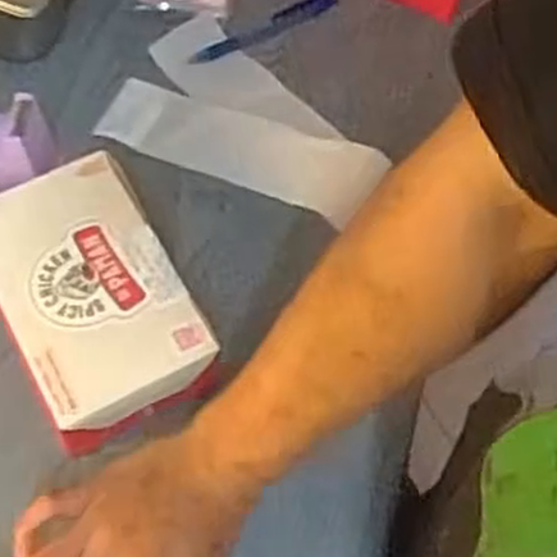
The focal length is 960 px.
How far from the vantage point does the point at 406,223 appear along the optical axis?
0.416 metres

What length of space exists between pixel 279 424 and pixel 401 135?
465 mm

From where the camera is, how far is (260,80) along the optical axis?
0.782 m

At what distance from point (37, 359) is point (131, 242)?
0.318 ft

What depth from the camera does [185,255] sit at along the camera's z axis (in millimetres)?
699

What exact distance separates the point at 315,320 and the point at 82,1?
17.39 inches

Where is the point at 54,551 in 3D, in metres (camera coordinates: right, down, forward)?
(-0.122, 0.147, 0.521)

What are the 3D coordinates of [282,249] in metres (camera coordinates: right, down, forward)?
(0.002, -0.022, 0.694)

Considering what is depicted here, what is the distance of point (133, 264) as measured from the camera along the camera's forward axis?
2.056 feet

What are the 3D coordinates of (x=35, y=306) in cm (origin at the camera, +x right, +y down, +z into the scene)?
(-15.6, 1.8, 61.3)

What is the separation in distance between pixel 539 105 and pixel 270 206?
0.343m

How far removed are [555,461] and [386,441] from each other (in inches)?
12.47

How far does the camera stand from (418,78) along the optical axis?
2.835 feet

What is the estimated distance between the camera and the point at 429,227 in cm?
41.4

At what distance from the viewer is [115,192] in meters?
0.650

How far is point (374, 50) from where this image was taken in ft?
2.826

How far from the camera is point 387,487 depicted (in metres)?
0.636
